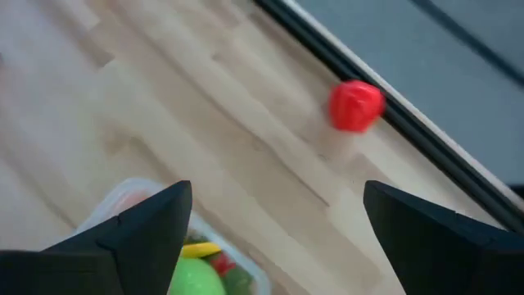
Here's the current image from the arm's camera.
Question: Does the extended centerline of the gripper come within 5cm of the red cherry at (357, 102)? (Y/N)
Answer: N

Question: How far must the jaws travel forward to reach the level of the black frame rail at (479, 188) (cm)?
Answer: About 17.5cm

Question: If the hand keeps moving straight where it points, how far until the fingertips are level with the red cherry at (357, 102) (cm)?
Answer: About 19.0cm

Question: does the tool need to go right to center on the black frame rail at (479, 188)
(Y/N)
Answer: Y

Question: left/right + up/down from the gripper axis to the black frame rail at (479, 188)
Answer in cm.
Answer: 24.2cm to the right, 9.8cm down

